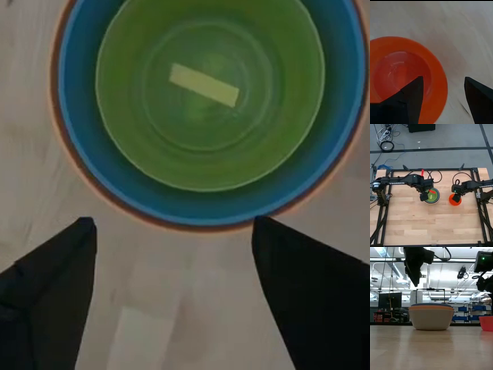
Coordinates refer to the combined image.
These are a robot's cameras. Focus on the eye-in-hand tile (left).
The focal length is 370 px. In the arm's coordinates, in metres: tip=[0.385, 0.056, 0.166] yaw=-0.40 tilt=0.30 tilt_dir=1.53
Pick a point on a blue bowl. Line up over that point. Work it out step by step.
Blue bowl: at (82, 97)
Spot straight below the gripper: (183, 193)
Gap right in the image ~ -0.054 m
Gap up in the image ~ 0.051 m
Image right, in the arm's axes = (cos(yaw), sin(yaw)) = (cos(-0.40), sin(-0.40)) = (0.921, -0.389)
Image up, in the arm's axes = (-sin(yaw), cos(yaw)) = (0.389, 0.921)
Move = gap right * image right + gap up * image up = -0.054 * (0.921, -0.389) + 0.051 * (0.389, 0.921) = (-0.030, 0.068) m
Target = tip + move = (0.385, 0.056) + (-0.030, 0.068) = (0.355, 0.124) m
Distance to move = sqrt((-0.030)**2 + 0.068**2) = 0.074 m
Lined up before moving (within 0.02 m)? 0.074 >= 0.02, so no
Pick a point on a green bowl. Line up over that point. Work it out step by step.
Green bowl: at (211, 75)
Spot straight below the gripper: (183, 193)
Gap right in the image ~ 0.017 m
Gap up in the image ~ 0.072 m
Image right, in the arm's axes = (cos(yaw), sin(yaw)) = (cos(-0.40), sin(-0.40)) = (0.921, -0.389)
Image up, in the arm's axes = (-sin(yaw), cos(yaw)) = (0.389, 0.921)
Move = gap right * image right + gap up * image up = 0.017 * (0.921, -0.389) + 0.072 * (0.389, 0.921) = (0.044, 0.060) m
Target = tip + move = (0.385, 0.056) + (0.044, 0.060) = (0.429, 0.116) m
Distance to move = sqrt(0.044**2 + 0.060**2) = 0.074 m
Lined up before moving (within 0.02 m)? 0.074 >= 0.02, so no
